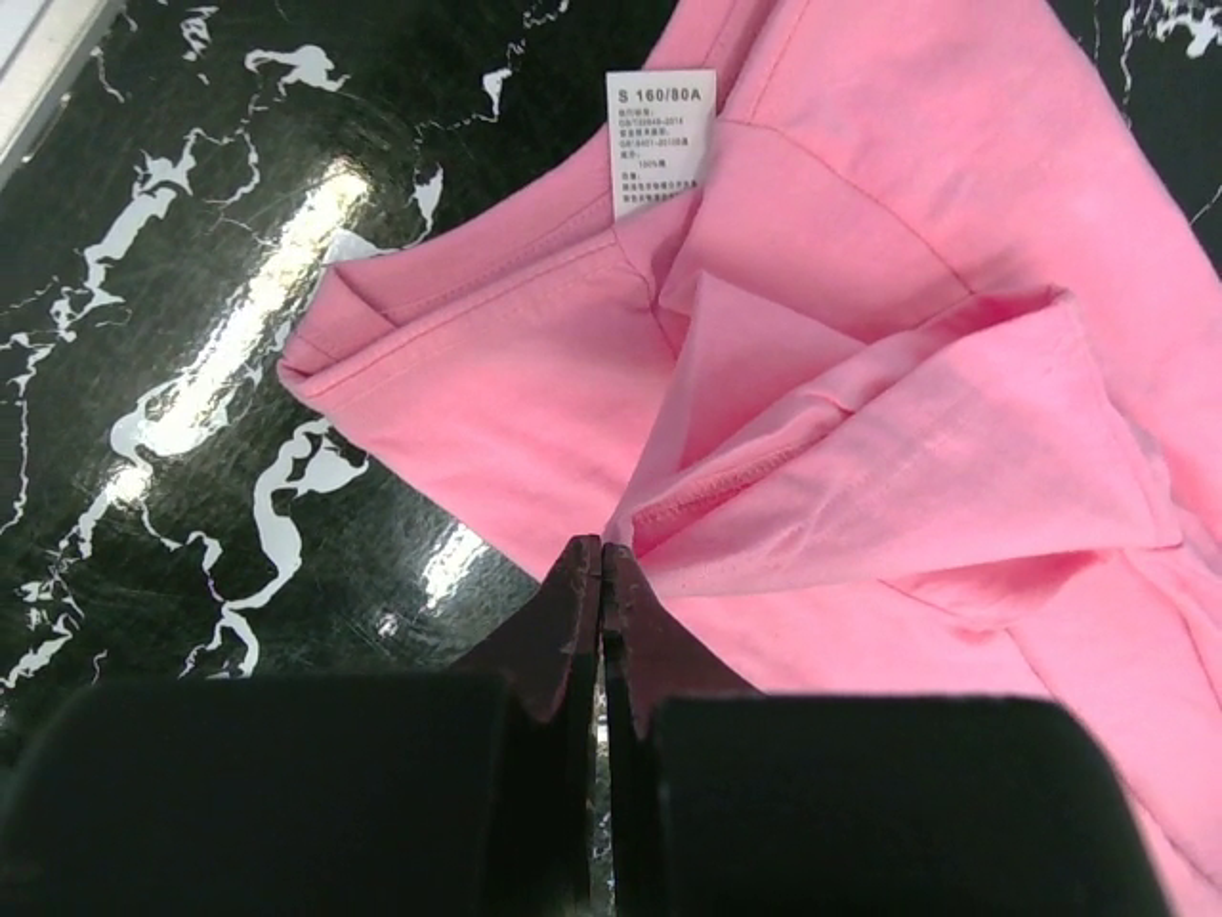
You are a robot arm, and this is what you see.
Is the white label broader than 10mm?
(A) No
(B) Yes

(B)

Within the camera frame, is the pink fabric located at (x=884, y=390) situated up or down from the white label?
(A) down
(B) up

(A)

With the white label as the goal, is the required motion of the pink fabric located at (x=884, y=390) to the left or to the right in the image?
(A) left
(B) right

(A)

